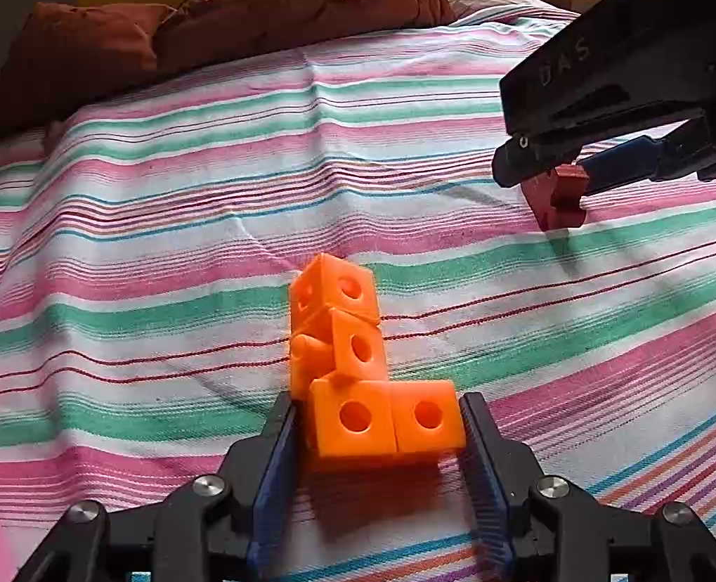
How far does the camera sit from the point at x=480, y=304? 15.4 centimeters
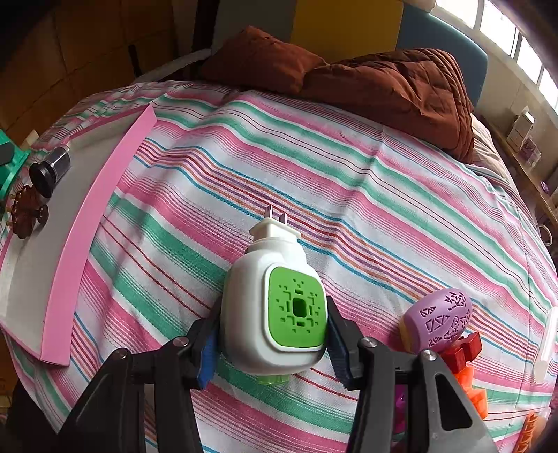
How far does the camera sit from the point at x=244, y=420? 9.1 centimeters
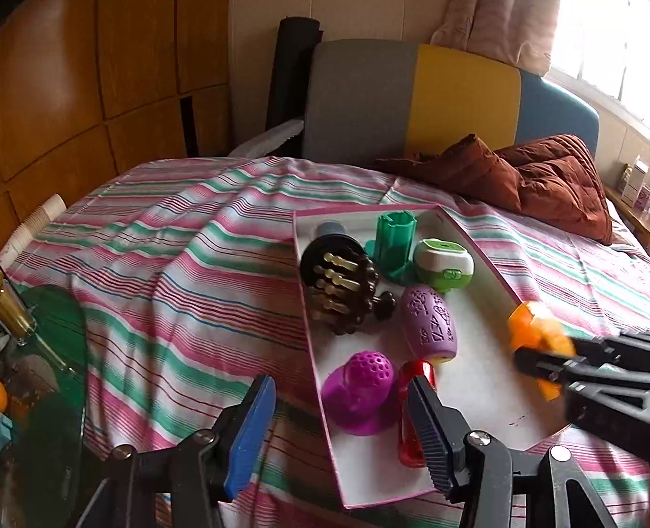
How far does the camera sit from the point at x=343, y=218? 34.4 centimeters
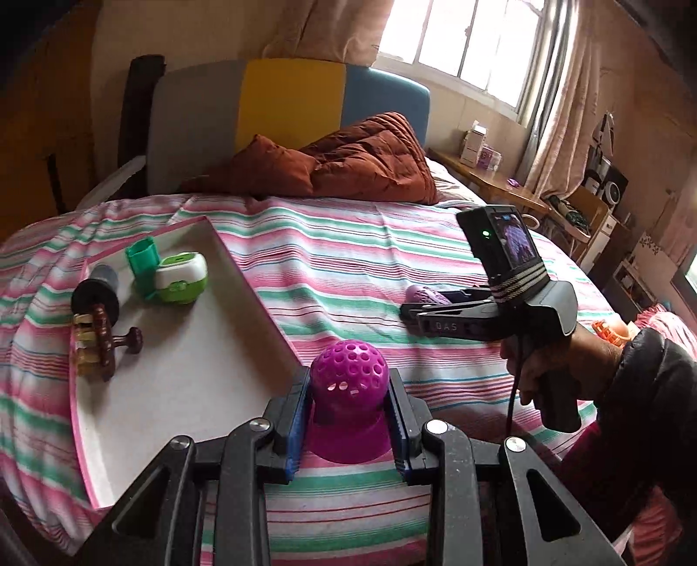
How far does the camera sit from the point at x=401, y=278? 34.0 centimeters
